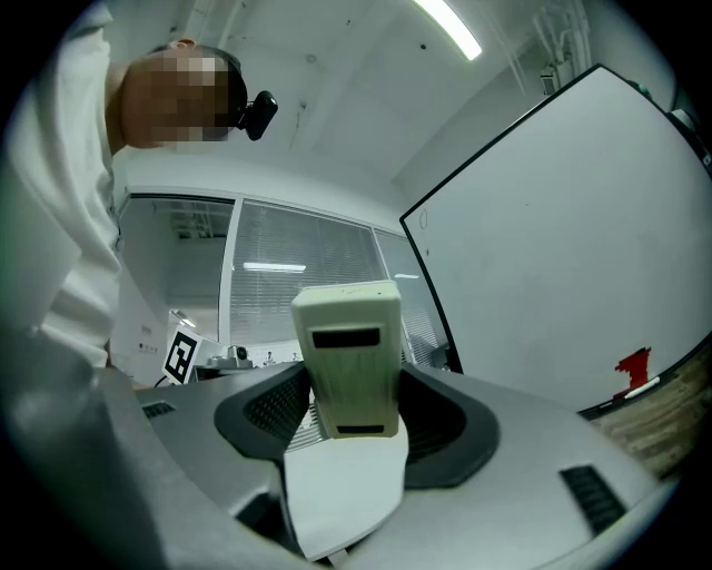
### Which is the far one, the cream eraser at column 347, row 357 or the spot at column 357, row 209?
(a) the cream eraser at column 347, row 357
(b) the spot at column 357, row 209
b

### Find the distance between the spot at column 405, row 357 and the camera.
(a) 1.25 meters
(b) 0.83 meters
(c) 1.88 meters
a

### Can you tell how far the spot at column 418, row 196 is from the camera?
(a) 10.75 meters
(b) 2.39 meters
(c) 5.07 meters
b

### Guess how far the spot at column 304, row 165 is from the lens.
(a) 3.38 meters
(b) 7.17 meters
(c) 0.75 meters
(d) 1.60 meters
d

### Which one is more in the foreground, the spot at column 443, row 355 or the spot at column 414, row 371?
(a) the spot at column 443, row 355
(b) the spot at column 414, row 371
b

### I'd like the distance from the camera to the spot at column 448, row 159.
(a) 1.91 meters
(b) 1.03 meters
a

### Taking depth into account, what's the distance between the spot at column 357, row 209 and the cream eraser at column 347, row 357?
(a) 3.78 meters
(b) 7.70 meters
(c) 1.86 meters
c

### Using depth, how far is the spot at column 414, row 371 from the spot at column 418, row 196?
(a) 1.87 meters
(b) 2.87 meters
b

